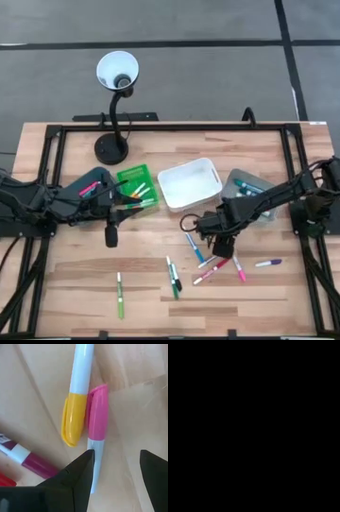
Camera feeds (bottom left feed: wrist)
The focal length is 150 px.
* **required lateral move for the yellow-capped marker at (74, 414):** left
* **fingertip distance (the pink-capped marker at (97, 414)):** 0.032 m
